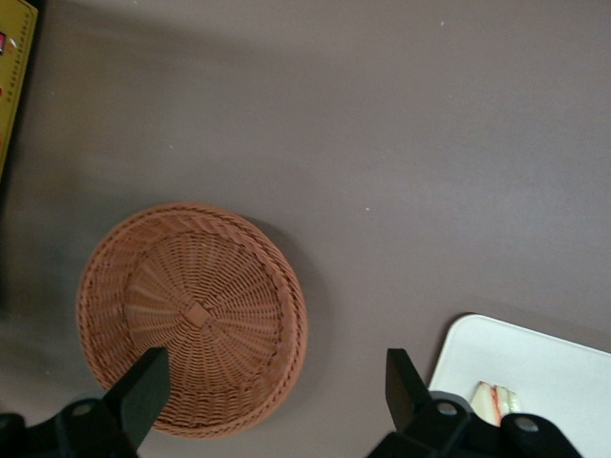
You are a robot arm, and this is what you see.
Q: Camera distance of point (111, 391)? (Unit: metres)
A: about 0.115 m
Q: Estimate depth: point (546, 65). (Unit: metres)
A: about 0.422 m
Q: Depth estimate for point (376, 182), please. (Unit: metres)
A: about 0.457 m
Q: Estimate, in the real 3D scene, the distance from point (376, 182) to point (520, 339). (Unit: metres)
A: about 0.262 m
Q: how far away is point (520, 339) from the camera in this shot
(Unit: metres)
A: about 0.453 m
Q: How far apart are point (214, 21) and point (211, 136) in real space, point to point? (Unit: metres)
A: about 0.143 m
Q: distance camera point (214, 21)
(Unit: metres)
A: about 0.462 m
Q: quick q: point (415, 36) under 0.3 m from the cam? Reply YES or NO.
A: NO
